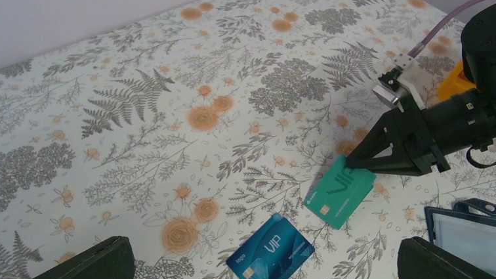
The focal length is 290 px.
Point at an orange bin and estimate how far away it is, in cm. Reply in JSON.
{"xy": [455, 85], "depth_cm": 44.9}
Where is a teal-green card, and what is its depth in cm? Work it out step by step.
Pixel: (334, 199)
Opposite edges: (320, 217), (358, 168)
Apparent size = √((358 - 320)² + (217 - 168)²) = 62 px
Actual size ≈ 8.0 cm
Distance from the camera = focal length × actual size / apparent size = 290 × 8.0 / 62 = 37.4 cm
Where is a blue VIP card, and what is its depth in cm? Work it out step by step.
Pixel: (274, 252)
Opposite edges: (249, 236), (289, 276)
Apparent size = √((289 - 249)² + (276 - 236)²) = 57 px
Actual size ≈ 6.2 cm
Distance from the camera = focal length × actual size / apparent size = 290 × 6.2 / 57 = 31.5 cm
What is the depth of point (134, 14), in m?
0.518
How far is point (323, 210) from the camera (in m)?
0.354
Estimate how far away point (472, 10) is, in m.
0.670
